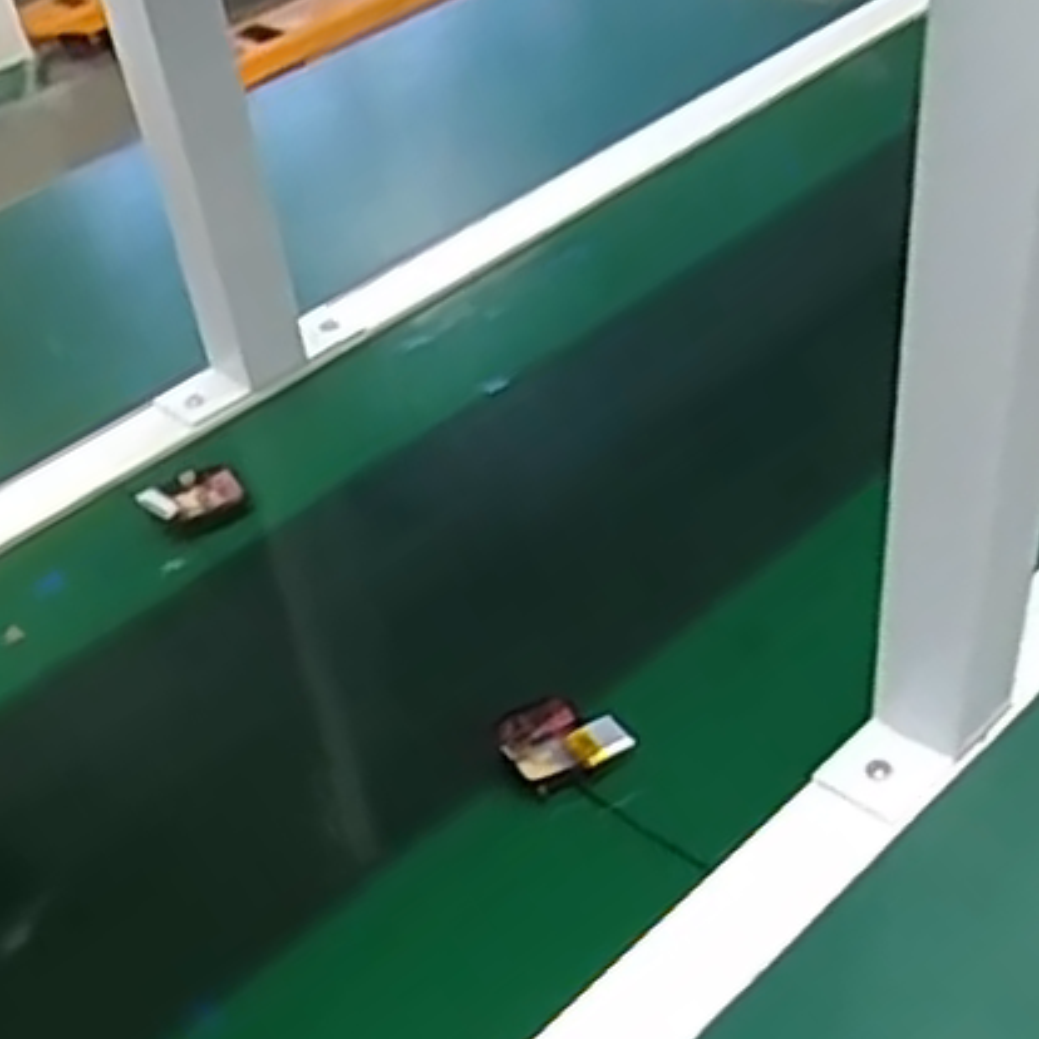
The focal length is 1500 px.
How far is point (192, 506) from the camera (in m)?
0.74
